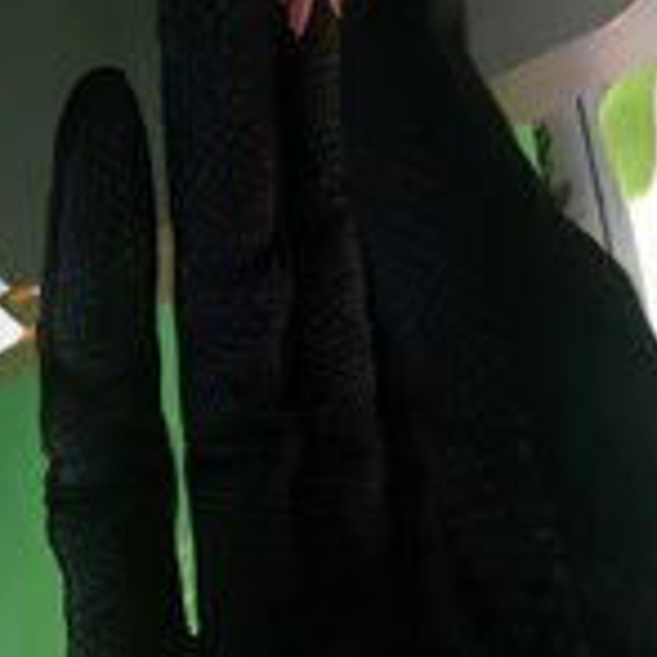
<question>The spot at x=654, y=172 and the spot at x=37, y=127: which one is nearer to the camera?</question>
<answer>The spot at x=37, y=127</answer>
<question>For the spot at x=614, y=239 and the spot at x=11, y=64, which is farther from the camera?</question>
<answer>The spot at x=614, y=239</answer>
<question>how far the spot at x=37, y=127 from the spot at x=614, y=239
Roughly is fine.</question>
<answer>About 3.0 m</answer>
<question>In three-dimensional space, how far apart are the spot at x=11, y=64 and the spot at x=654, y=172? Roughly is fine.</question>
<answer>About 3.1 m</answer>
